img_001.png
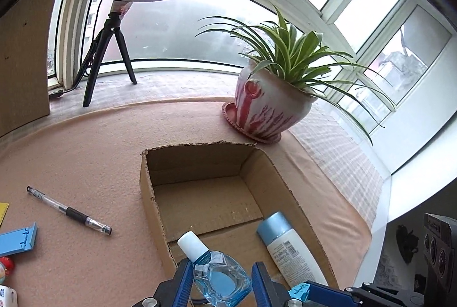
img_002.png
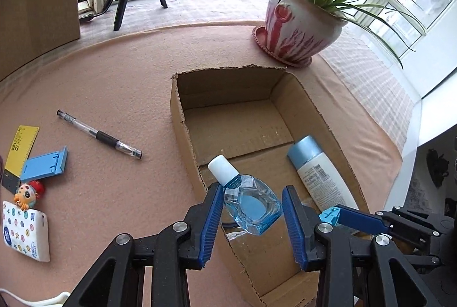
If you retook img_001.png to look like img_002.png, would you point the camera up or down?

down

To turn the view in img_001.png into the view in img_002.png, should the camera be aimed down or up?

down

